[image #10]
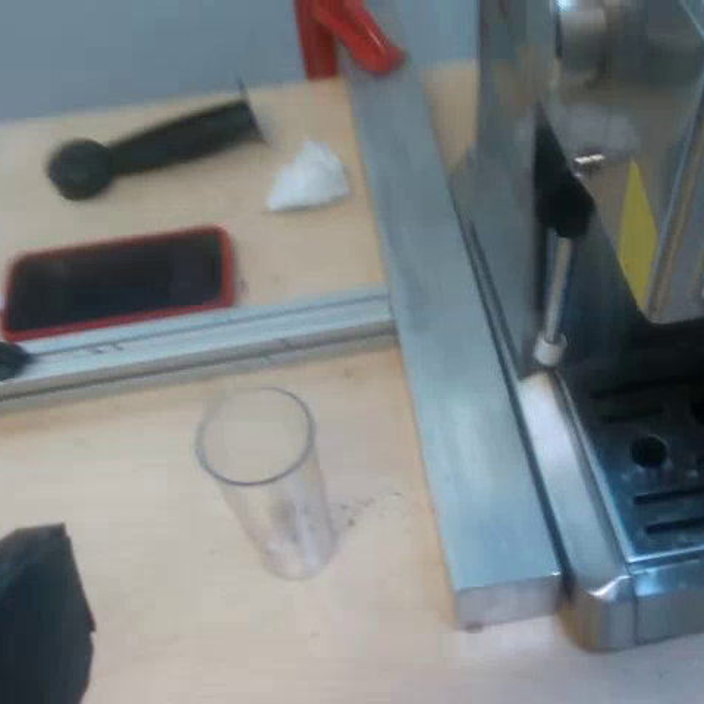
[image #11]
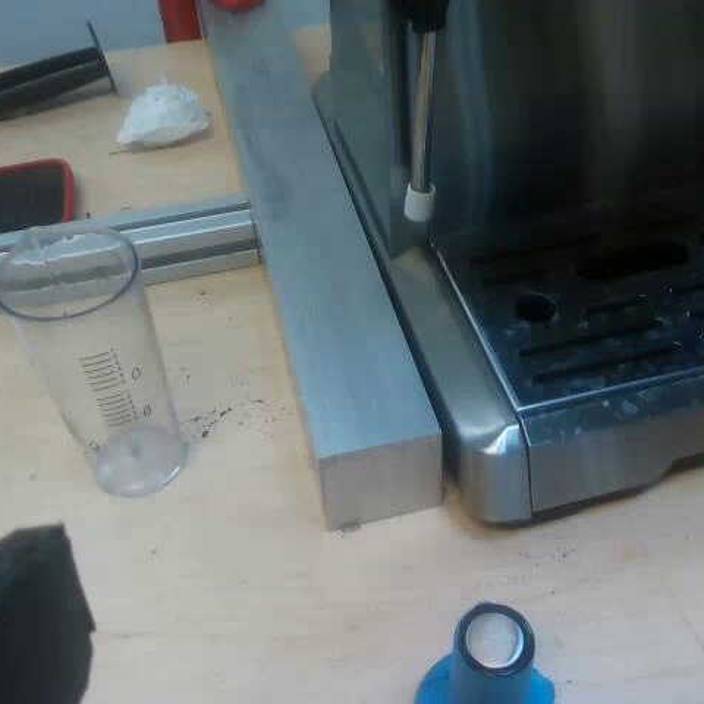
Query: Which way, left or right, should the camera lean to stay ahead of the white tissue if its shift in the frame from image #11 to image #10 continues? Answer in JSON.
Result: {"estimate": "right"}
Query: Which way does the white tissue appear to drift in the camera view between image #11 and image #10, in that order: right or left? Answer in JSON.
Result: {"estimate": "right"}
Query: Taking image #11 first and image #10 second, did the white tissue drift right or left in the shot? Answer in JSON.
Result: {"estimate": "right"}
